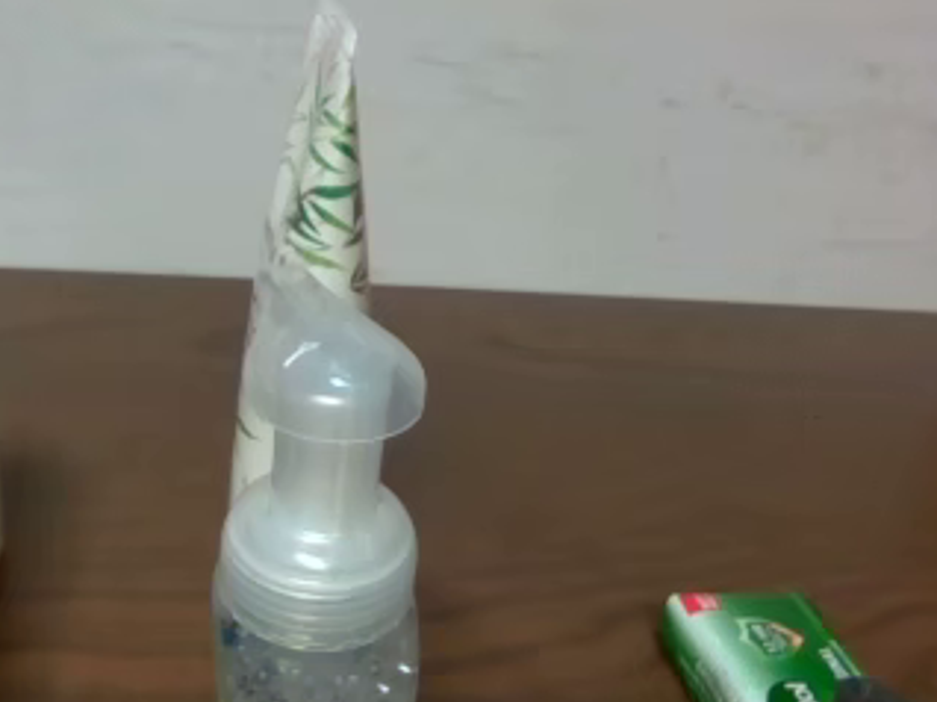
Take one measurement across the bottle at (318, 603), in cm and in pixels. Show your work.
Real size ≈ 4.1 cm
Edges: (216, 600), (413, 606)
Size in pixels = √((413 − 216)² + (606 − 600)²) = 197 px
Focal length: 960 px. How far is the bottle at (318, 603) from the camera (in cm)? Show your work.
Depth = focal length × real size / size in pixels = 960 × 4.1 / 197 = 20.0 cm
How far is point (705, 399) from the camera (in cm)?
53.1
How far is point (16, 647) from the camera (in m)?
0.33
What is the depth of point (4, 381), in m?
0.48
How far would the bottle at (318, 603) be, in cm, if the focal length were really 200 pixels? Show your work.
Depth = focal length × real size / size in pixels = 200 × 4.1 / 197 = 4.2 cm
